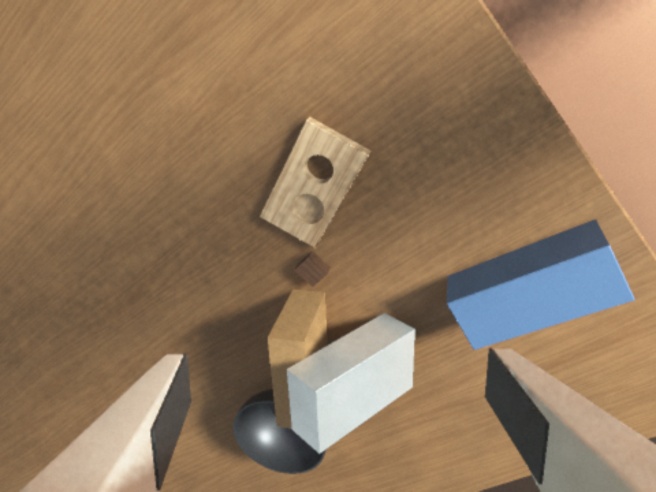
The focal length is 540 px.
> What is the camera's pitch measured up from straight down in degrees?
30°
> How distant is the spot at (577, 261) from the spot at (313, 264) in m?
0.211 m
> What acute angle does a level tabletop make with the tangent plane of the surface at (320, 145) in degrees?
0°
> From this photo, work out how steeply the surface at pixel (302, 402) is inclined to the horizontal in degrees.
35°
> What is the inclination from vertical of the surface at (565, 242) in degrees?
0°
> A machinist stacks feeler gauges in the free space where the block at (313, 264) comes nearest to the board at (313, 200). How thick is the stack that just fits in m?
0.011 m
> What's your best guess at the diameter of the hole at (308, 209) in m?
0.029 m
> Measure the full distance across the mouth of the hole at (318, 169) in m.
0.025 m
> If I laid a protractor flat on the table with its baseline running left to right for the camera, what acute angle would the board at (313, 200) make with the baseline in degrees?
63°
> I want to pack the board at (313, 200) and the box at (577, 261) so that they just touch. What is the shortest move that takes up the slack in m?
0.112 m
